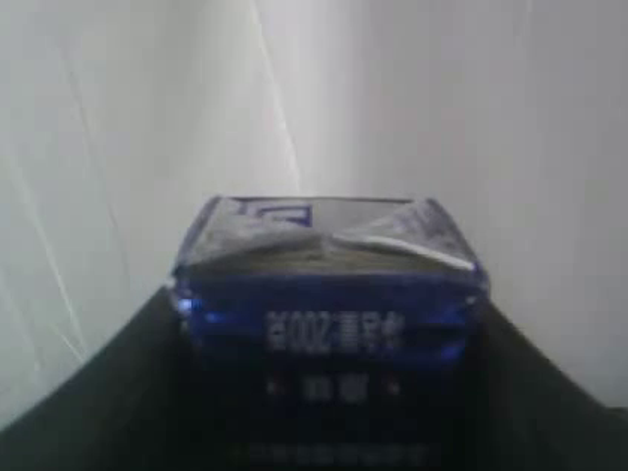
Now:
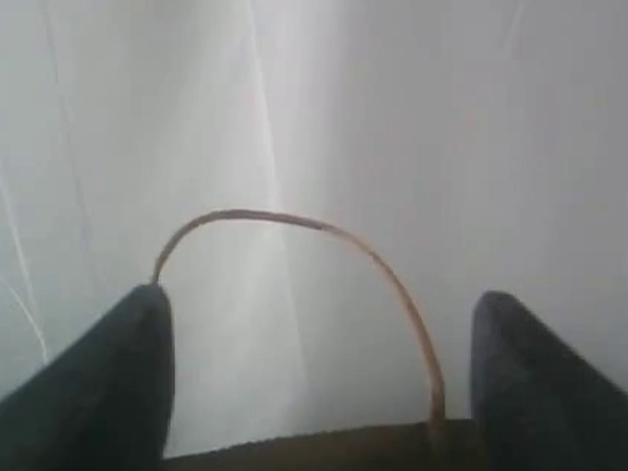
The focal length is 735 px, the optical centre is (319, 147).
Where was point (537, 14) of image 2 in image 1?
[545, 10]
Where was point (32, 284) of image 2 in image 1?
[78, 326]
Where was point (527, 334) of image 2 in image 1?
on the gripper
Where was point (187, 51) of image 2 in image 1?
[205, 84]
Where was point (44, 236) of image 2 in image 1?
[85, 278]
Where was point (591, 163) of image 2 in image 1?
[616, 153]
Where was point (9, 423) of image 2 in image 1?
on the gripper
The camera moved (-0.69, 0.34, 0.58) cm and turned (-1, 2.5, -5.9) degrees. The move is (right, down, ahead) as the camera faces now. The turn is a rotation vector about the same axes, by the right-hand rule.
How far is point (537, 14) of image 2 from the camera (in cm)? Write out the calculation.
Same point in image 1: (545, 10)
Lens distortion: small
Without the rotation = (545, 10) rotated by (1, -2.5, 5.9) degrees = (524, 21)
Parallax in x = 524 - 537 = -13 px
Pixels from centre = 524 - 319 = 205 px
Depth = (focal length * move right - pixels from centre * move ahead) / parallax = (735 * (-0.69) - 205 * 0.58) / (-13) = (-507.15 - 118.9) / (-13) = -626.05 / (-13) = 48.2 cm
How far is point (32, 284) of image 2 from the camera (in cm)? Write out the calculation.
Same point in image 1: (78, 326)
Lens distortion: small
Without the rotation = (78, 326) rotated by (1, -2.5, 5.9) degrees = (26, 288)
Parallax in x = 26 - 32 = -6 px, too small to triangulate
Depth: about 60.1 cm
